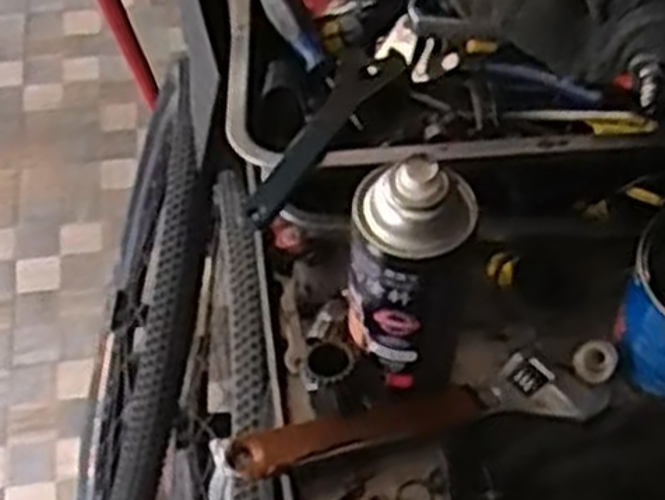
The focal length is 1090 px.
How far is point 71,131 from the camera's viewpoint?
2.00 metres

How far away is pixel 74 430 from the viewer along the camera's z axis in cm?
161.7

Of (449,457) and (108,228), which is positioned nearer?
(449,457)

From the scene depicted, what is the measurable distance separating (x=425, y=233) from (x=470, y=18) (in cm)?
20.5

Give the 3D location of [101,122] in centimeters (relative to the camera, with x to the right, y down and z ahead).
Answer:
(-41.9, -23.2, 202.1)

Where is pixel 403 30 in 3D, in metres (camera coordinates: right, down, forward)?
(0.047, -0.147, 0.730)

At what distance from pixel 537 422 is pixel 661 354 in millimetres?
85

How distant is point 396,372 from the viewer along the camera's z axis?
62.2cm

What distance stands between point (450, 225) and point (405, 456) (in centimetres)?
17.0

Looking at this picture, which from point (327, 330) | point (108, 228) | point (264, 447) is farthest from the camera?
point (108, 228)

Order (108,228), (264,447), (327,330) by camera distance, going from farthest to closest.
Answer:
1. (108,228)
2. (327,330)
3. (264,447)

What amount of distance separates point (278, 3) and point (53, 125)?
4.450ft

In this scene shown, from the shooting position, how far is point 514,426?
649 millimetres

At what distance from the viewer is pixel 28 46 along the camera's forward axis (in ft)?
6.97

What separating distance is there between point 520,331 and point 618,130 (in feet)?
0.46

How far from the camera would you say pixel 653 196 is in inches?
27.83

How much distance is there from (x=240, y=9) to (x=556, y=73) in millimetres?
223

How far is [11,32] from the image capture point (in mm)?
2172

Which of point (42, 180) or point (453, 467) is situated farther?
point (42, 180)

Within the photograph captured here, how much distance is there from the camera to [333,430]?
0.61 m

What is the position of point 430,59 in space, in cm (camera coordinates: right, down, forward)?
(6.5, -12.6, 72.0)

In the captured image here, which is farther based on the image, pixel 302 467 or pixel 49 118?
pixel 49 118

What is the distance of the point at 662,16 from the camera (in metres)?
0.62
